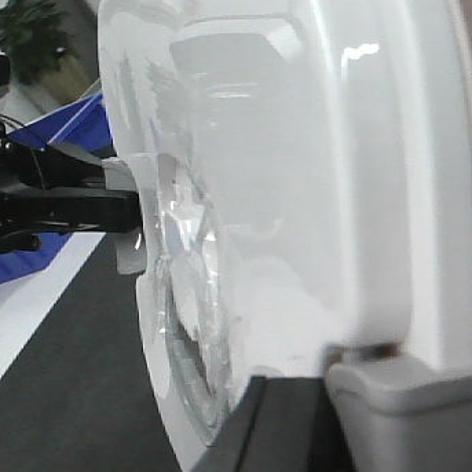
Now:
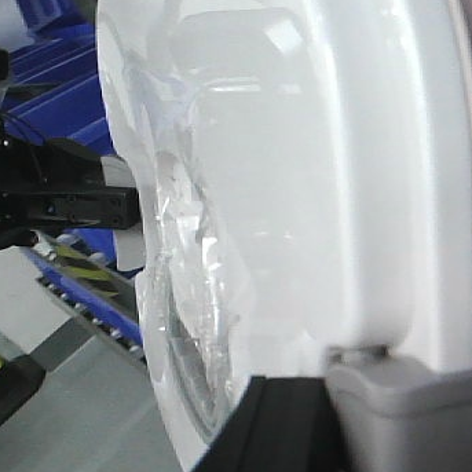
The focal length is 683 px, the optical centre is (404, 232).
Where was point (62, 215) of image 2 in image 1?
[63, 219]
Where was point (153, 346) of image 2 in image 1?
[154, 349]
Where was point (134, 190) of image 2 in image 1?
[134, 193]
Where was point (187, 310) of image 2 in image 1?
[188, 312]
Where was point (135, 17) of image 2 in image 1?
[136, 17]
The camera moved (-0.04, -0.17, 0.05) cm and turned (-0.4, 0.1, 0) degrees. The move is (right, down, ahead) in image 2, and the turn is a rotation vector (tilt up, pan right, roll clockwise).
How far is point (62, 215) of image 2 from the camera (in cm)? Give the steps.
Same point in image 1: (63, 219)
Lens distortion: small
Without the rotation = (63, 219) rotated by (0.4, -0.1, 0) degrees = (61, 214)
Parallax in x = 61 − 62 = -1 px, too small to triangulate
Depth ≈ 38.8 cm
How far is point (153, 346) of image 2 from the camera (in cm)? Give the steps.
Same point in image 1: (154, 349)
Lens distortion: small
Without the rotation = (154, 349) rotated by (0.4, -0.1, 0) degrees = (153, 344)
Parallax in y = 344 − 346 = -2 px, too small to triangulate
Depth ≈ 31.8 cm
